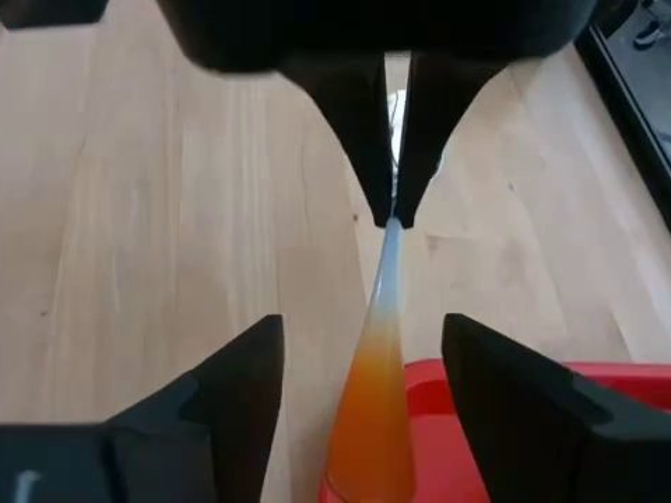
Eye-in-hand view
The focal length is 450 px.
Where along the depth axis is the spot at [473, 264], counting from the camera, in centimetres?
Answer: 26.6 cm.
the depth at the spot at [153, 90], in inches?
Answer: 9.0 in from the camera.
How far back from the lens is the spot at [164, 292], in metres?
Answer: It's roughly 0.185 m from the lens.
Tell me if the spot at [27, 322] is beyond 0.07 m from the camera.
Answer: Yes
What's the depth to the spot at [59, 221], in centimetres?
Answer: I'd estimate 18.0 cm.
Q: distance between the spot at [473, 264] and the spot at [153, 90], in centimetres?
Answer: That's roughly 20.0 cm.
